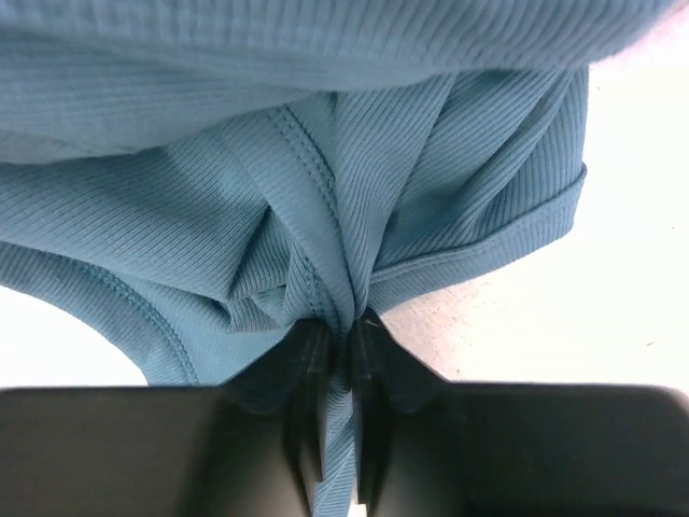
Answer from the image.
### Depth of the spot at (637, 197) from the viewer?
Depth: 13.1 centimetres.

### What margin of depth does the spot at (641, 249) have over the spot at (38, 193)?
Depth difference is 3.3 centimetres.

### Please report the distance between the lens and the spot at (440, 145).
That's 11.1 centimetres.

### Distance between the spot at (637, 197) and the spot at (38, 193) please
approx 17.0 centimetres

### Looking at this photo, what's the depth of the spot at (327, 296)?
That's 12.0 centimetres.

